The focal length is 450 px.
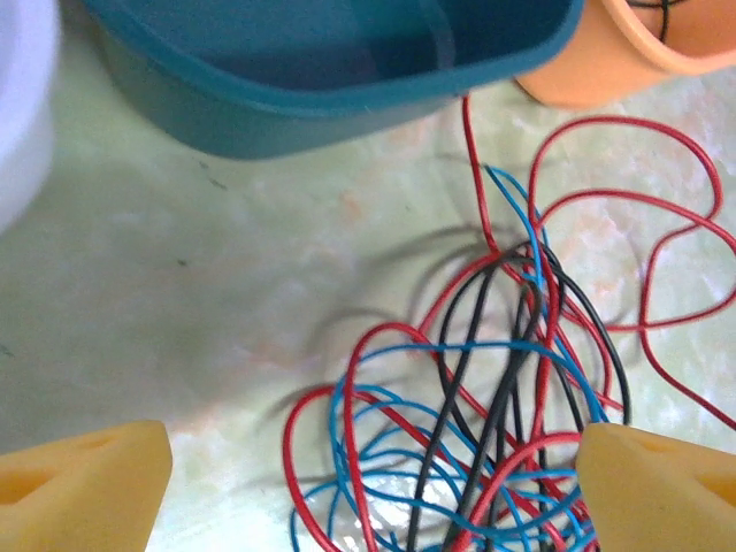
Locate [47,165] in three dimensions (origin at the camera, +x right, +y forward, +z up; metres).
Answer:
(-0.091, 0.127, 0.031)

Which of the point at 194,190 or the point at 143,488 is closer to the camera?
the point at 143,488

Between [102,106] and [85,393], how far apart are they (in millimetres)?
91

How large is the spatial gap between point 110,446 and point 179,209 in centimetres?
9.2

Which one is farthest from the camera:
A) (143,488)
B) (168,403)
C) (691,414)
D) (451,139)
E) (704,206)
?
(704,206)

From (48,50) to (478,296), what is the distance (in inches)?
5.95

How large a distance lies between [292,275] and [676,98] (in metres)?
0.285

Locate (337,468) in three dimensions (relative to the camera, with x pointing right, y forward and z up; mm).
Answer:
(-11, 159, -68)

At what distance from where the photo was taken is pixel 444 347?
0.177m

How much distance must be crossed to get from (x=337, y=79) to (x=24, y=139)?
0.402 feet

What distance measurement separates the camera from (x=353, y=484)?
140mm

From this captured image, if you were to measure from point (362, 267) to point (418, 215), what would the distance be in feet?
0.115

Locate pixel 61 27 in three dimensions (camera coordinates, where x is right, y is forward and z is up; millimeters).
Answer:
(-97, 142, 79)

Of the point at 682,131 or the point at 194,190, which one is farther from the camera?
the point at 682,131

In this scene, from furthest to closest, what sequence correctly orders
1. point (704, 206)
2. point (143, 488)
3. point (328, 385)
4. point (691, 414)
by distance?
point (704, 206)
point (691, 414)
point (328, 385)
point (143, 488)

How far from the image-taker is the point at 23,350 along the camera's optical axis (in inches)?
5.02

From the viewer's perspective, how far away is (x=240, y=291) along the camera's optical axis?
0.512ft

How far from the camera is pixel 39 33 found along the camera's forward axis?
3.22 inches

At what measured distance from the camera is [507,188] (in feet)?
0.708

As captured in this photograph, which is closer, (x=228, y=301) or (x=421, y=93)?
(x=421, y=93)

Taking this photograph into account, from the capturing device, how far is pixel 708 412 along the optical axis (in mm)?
259

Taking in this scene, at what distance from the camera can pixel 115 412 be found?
0.135 m

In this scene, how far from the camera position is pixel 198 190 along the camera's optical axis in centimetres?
15.4
